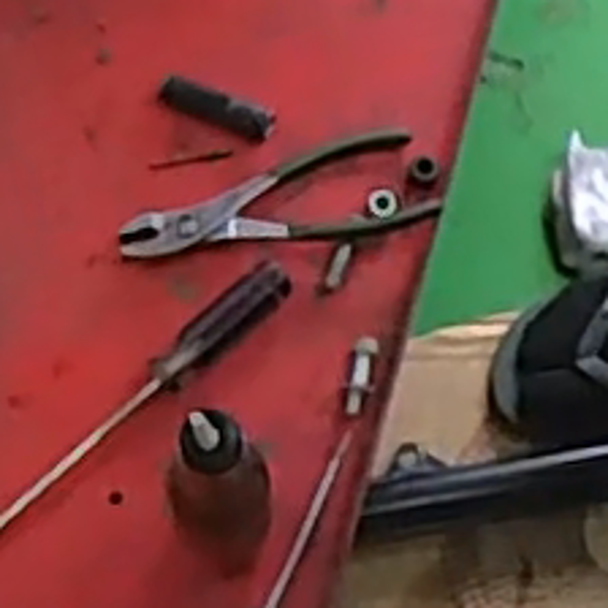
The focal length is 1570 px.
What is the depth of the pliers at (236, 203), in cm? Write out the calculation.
Edges: (118, 238), (442, 200)
Actual size parallel to the image plane ≈ 20.8 cm
Apparent size = √((442 − 118)² + (238 − 200)²) = 326 px
Depth = focal length × actual size / apparent size = 1570 × 20.8 / 326 = 100.2 cm
